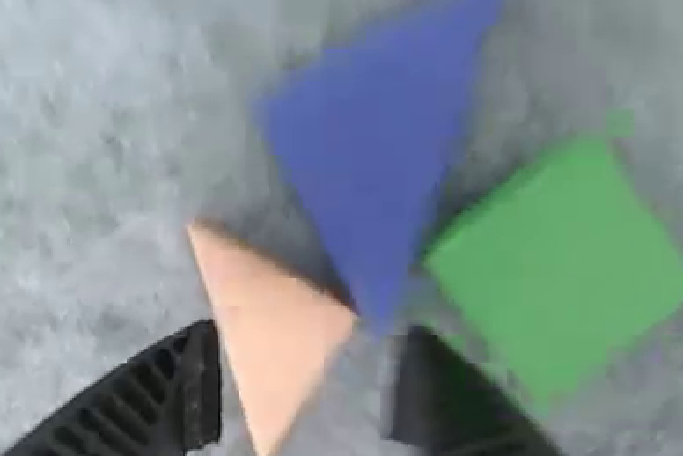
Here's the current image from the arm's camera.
Q1. Hey, how wide's the green square?
A1. ~36 millimetres

Q2. Depth to the dark blue triangle at column 384, row 150, please.
A2. ~141 millimetres

Q3. Quick check: how far is the pale peach triangle at column 271, row 330 from the dark blue triangle at column 384, row 150?
A3. ~39 millimetres

